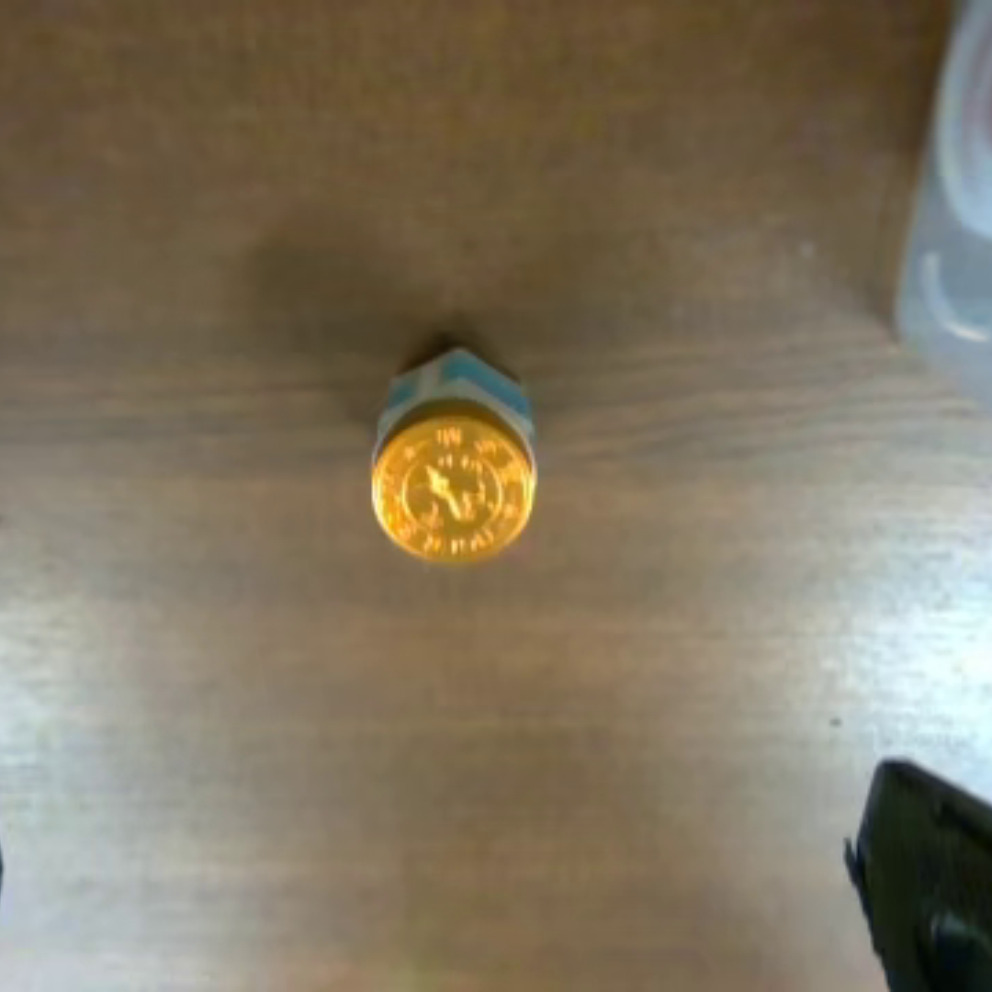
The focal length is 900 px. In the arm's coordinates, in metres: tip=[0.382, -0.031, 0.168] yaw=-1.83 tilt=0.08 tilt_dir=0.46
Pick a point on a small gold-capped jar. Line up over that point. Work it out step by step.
Small gold-capped jar: at (453, 464)
Going straight down, the gripper lands at: (459, 435)
Offset right in the image ≈ -0.001 m
Offset up in the image ≈ -0.008 m
Image right, in the arm's axes = (cos(yaw), sin(yaw)) = (cos(-1.83), sin(-1.83)) = (-0.256, -0.967)
Image up, in the arm's axes = (-sin(yaw), cos(yaw)) = (0.967, -0.256)
Move = offset right × image right + offset up × image up = -0.001 × (-0.256, -0.967) + (-0.008) × (0.967, -0.256) = (-0.007, 0.003) m
New position = tip + move = (0.382, -0.031) + (-0.007, 0.003) = (0.375, -0.028) m
Distance to move = √((-0.007)² + 0.003²) = 0.008 m
Already lined up (within 0.02 m)? 0.008 < 0.02, so yes
